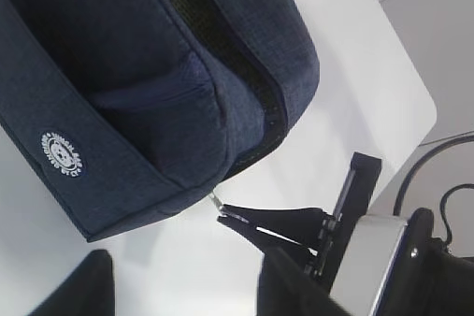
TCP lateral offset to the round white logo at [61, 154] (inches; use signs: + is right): -3.3
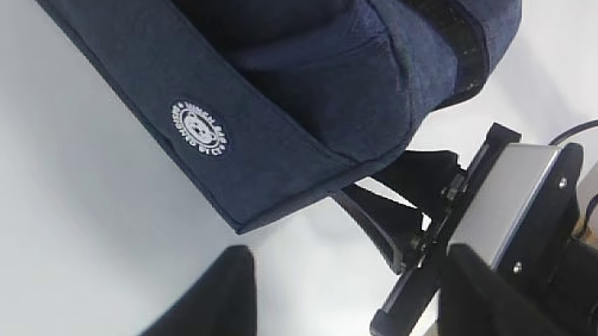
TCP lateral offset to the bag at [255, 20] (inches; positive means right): -1.5
